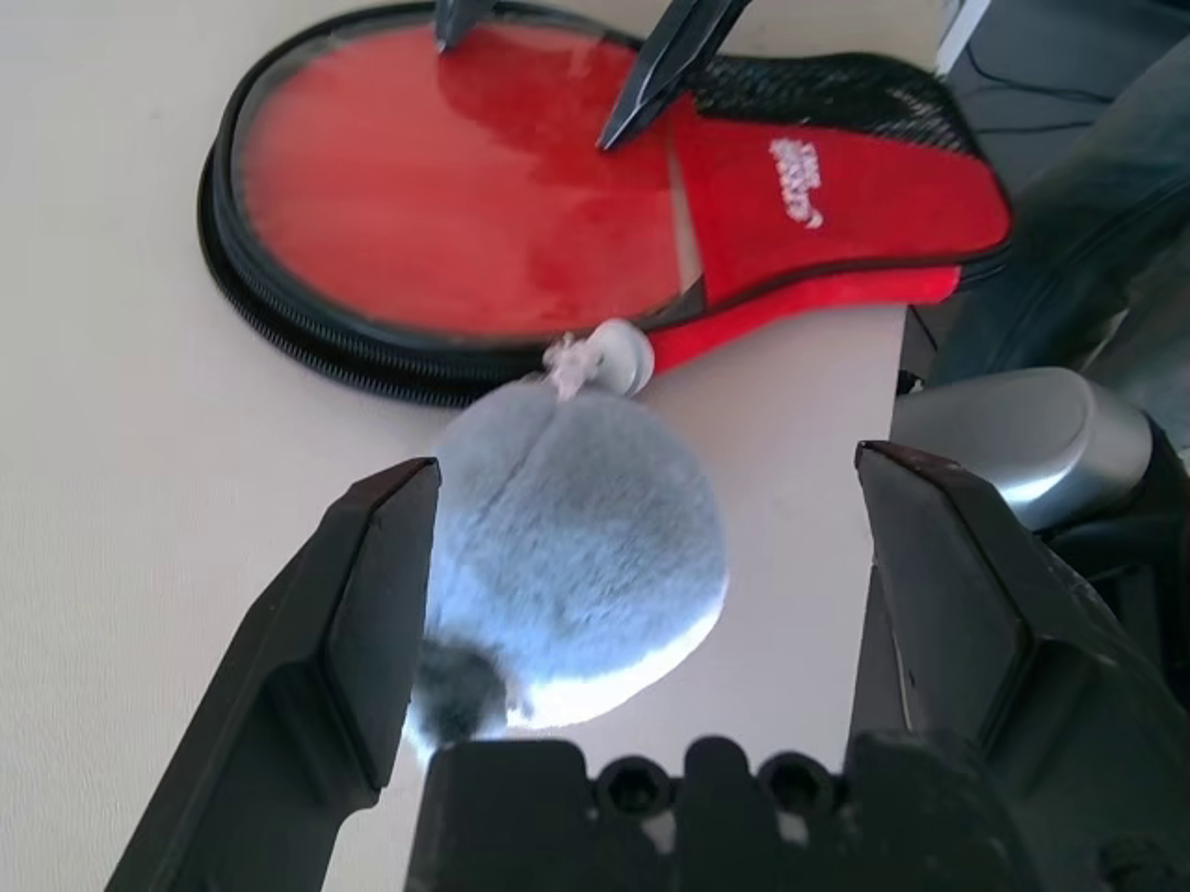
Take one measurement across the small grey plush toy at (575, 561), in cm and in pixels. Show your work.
True size ~ 7.7 cm
Edges: (558, 725), (595, 389)
Size in the image = sqrt((595 - 558)**2 + (725 - 389)**2) = 338 px
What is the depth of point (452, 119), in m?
0.275
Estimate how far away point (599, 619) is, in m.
0.145
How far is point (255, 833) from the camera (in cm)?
7.0
